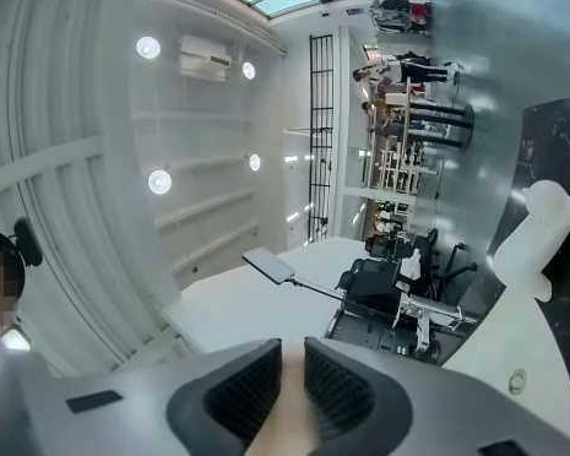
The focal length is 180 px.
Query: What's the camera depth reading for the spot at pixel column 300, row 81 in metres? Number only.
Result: 5.31
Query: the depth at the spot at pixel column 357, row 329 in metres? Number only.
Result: 1.41
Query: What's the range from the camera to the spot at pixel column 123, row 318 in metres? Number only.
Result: 1.35
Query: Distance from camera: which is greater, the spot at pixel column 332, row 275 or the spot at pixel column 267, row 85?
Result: spot at pixel column 267, row 85
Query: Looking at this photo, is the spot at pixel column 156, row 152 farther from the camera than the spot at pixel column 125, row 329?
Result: Yes
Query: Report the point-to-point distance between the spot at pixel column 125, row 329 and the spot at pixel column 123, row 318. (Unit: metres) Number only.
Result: 0.13
